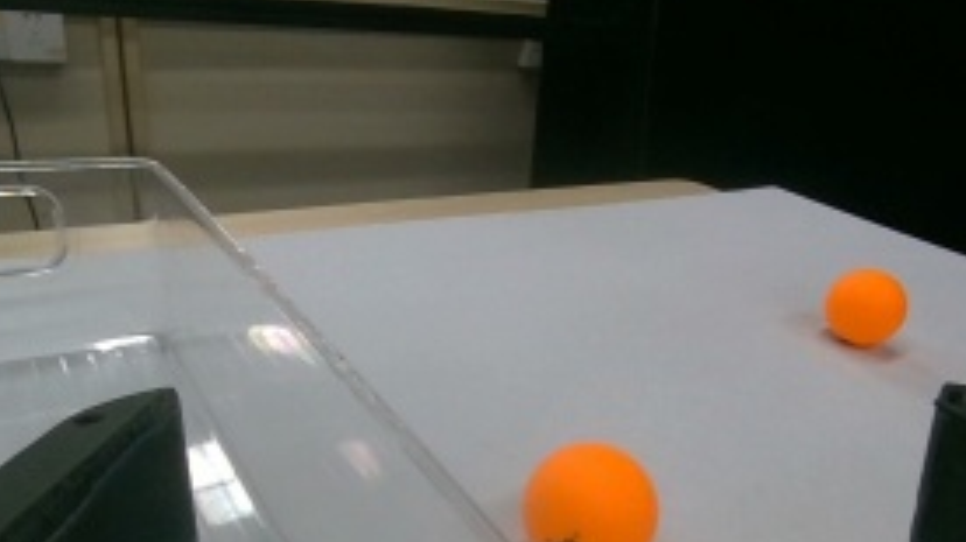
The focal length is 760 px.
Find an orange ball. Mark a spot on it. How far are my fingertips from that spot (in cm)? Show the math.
Where the fingertips would meet: at (541, 417), depth ≈ 11.4 cm
Orange ball: at (593, 494), depth ≈ 21.1 cm
Forward = object depth − fingertip depth = 21.1 − 11.4 = 9.7 cm
Right of the fingertips ≈ 2.3 cm
Down from the fingertips ≈ 2.8 cm
Total distance = √(forward² + right² + down²) = √(9.7² + 2.3² + 2.8²) = 10.4 cm
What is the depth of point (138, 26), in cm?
131.2
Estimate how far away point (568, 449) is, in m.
0.22
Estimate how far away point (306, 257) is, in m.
0.42
